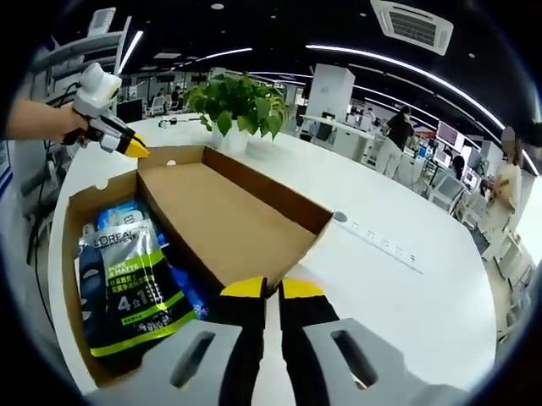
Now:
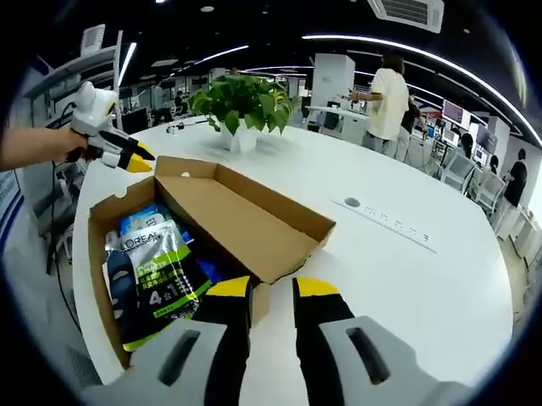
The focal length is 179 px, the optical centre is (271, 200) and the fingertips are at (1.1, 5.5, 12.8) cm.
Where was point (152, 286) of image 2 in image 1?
[122, 290]
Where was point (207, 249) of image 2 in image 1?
[181, 256]
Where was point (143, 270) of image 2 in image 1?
[114, 271]
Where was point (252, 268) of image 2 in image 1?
[224, 280]
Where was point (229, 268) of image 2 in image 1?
[201, 280]
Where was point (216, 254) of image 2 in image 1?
[189, 263]
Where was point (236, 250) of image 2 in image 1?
[211, 262]
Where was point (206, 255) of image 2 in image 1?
[179, 262]
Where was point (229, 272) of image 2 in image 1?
[201, 285]
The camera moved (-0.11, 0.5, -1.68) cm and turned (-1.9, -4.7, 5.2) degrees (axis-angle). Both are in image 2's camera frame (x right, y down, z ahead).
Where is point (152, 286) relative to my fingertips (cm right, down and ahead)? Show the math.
In image 1: (122, 290)
Lens distortion: too large to triangulate
Depth by eye ~ 13.8 cm
Right of the camera ~ -12.3 cm
Down from the camera ~ 8.9 cm
Offset = (right, down, depth) - fingertips = (-12.3, 8.9, 13.8) - (1.1, 5.5, 12.8) = (-13.4, 3.4, 1.0) cm
Is that point where the fingertips would close? no
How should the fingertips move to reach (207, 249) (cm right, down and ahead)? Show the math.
In image 1: (181, 256)
Lens distortion: too large to triangulate
Depth by eye ~ 19.2 cm
Right of the camera ~ -7.4 cm
Down from the camera ~ 5.7 cm
Offset = (right, down, depth) - fingertips = (-7.4, 5.7, 19.2) - (1.1, 5.5, 12.8) = (-8.5, 0.2, 6.4) cm
Is that point where the fingertips would close? no
